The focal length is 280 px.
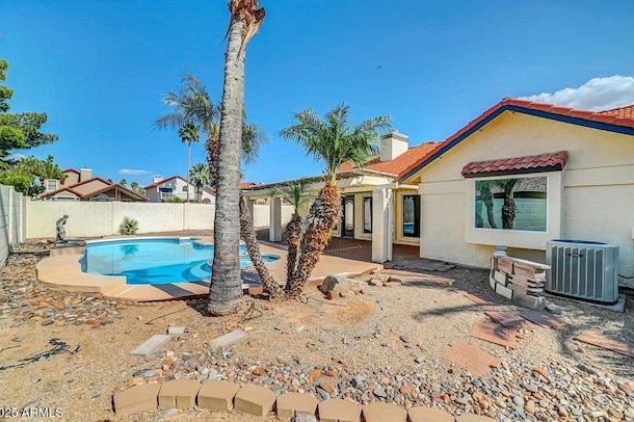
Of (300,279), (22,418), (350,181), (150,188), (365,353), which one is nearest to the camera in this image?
(22,418)

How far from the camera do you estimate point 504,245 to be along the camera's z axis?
10141mm

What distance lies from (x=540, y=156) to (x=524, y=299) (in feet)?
17.4

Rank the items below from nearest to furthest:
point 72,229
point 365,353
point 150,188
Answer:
point 365,353
point 72,229
point 150,188

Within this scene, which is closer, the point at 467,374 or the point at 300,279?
the point at 467,374

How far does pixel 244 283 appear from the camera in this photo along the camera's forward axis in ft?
29.4

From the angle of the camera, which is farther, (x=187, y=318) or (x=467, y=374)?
(x=187, y=318)

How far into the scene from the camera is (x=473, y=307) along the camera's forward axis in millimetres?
7007

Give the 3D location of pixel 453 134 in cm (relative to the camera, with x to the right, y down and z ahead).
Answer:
(561, -314, 1148)

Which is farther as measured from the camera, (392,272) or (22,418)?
(392,272)

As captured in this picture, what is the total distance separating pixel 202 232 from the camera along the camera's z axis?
27.2 m

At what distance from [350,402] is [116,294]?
23.6 ft

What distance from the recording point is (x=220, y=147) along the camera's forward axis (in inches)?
249

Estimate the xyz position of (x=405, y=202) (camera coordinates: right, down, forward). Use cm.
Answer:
(583, -59, 1837)

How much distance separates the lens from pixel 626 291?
26.1ft

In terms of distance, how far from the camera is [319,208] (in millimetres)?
7480

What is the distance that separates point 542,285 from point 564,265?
4.51 feet

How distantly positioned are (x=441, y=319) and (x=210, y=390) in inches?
192

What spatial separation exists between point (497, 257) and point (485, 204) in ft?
9.46

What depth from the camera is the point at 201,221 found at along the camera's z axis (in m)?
30.1

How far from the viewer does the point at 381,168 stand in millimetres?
18637

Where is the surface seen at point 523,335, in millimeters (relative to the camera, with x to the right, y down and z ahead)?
(4037, 2426, 5458)

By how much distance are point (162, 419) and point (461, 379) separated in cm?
403
